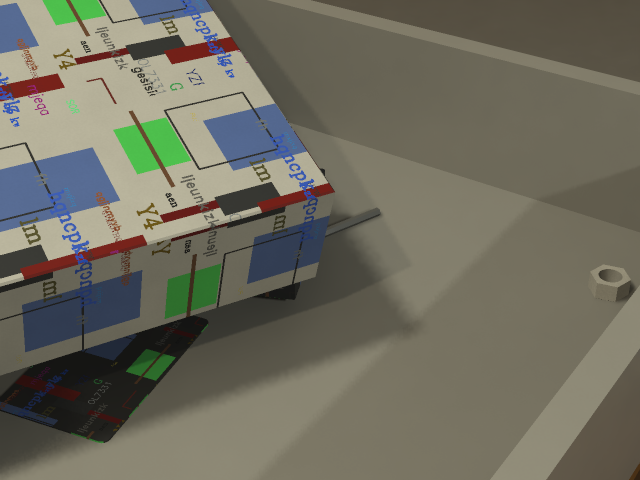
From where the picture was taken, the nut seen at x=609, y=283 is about 52.2 cm away.
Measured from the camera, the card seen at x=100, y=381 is 47.8 cm away.
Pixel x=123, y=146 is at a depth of 45.3 cm.
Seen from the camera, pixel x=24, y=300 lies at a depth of 41.4 cm.
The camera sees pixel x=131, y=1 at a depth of 51.2 cm.
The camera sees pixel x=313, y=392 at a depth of 47.3 cm.
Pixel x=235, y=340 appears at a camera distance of 50.2 cm.
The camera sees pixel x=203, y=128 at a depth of 46.7 cm.
